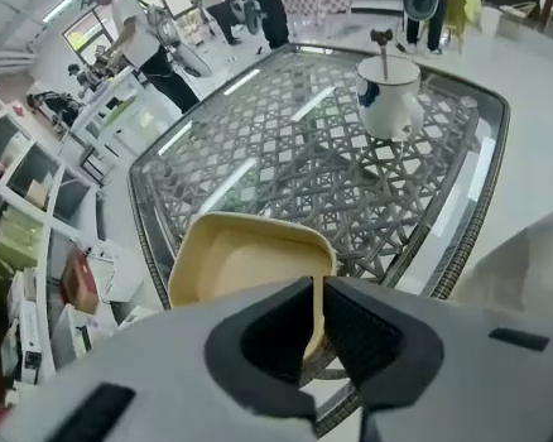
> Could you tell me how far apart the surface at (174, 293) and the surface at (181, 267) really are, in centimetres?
3 cm
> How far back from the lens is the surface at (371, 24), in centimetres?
159 cm
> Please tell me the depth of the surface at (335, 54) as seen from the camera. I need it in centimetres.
35 cm
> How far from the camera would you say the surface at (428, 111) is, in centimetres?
21 cm
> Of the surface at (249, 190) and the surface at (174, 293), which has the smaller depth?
the surface at (174, 293)
